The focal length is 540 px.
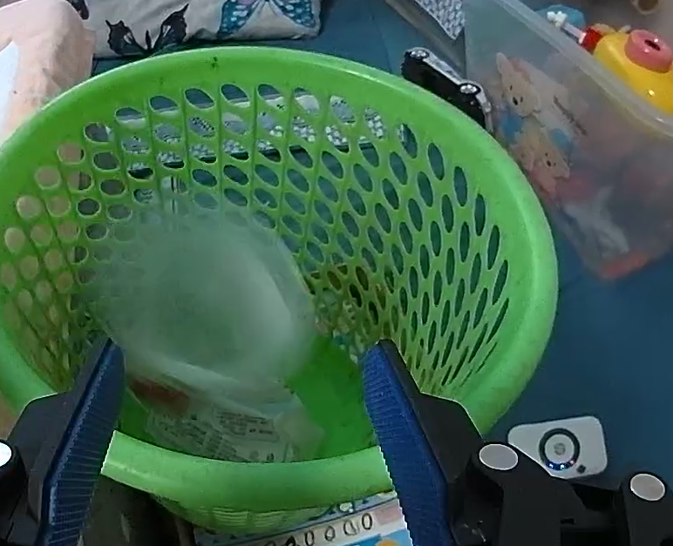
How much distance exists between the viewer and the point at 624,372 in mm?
502

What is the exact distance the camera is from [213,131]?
1.085ft

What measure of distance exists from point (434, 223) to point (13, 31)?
0.44 meters

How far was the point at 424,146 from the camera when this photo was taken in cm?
30.6

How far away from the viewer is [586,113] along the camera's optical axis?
1.612 feet

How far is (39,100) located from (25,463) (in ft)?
1.15

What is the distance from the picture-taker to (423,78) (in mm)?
755

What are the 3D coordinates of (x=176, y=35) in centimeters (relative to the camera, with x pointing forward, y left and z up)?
(96.4, 31.1, 47.5)

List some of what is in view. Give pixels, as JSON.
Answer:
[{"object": "clear plastic cup", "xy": [213, 297]}, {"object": "clear wrapper", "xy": [229, 427]}]

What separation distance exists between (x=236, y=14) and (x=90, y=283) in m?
0.84

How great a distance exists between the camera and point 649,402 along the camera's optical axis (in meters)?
0.48

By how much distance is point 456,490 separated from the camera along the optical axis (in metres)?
0.08

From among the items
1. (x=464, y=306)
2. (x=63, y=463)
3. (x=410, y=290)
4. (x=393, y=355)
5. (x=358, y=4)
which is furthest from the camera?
(x=358, y=4)

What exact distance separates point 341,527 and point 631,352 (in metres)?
0.36

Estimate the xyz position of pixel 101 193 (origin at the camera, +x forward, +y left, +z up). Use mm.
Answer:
(289, 136, 45)

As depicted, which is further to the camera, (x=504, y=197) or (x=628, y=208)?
(x=628, y=208)

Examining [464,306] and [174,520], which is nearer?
[464,306]

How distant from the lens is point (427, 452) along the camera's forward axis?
8.9cm
